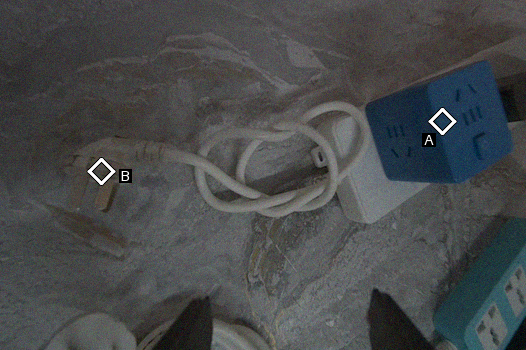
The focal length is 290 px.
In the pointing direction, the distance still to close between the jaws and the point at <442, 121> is 92 mm.
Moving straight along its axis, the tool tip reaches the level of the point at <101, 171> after 65 mm.
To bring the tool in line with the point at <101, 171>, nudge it left.
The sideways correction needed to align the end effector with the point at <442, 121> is 88 mm to the right.
